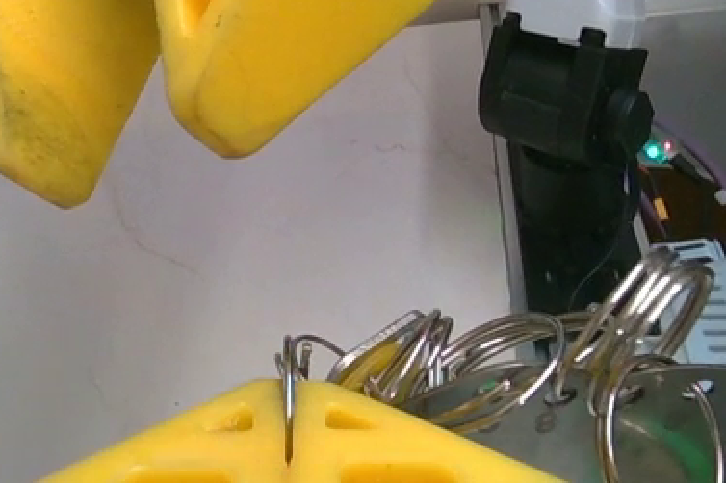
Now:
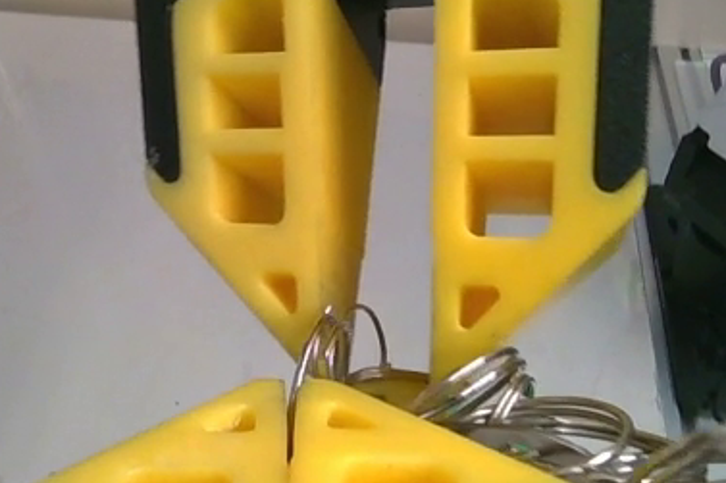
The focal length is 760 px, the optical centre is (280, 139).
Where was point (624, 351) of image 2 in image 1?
[478, 289]
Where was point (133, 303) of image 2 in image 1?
out of view
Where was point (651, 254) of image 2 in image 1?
[511, 191]
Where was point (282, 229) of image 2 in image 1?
moved
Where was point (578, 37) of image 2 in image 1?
moved
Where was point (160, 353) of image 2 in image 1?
[6, 368]
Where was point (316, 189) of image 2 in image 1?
moved
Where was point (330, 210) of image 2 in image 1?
moved
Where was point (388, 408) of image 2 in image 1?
on the gripper
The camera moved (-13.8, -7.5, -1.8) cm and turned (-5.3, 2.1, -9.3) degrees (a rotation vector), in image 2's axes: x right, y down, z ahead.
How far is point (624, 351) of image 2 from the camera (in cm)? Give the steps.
In image 1: (478, 289)
Lens distortion: small
Corrected for the turn = (478, 289) rotated by (5.3, -2.1, 9.3) degrees = (425, 243)
Shift in x = 425 - 624 = -199 px
Pixels from centre = 425 - 280 = 145 px
Depth = (focal length · move right - pixels from centre · move ahead) / shift = (760 · (-13.8) - 145 · (-1.8)) / (-199) = (-10488 - (-261)) / (-199) = -10227 / (-199) = 51.4 cm
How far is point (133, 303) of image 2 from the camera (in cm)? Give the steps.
In image 1: out of view, so can't triangulate
Depth by eye ≈ 56.1 cm
